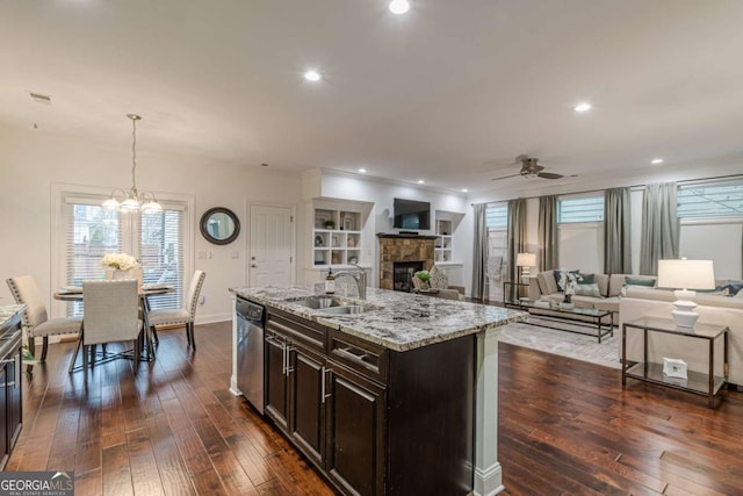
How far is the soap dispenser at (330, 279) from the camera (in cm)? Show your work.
Edges: (330, 267), (329, 294)
True size: about 20.9 cm
Size in pixels = sqrt((330 - 329)^2 + (294 - 267)^2) = 27 px
Focal length: about 350 px
Depth = focal length * true size / size in pixels = 350 * 20.9 / 27 = 270.9 cm
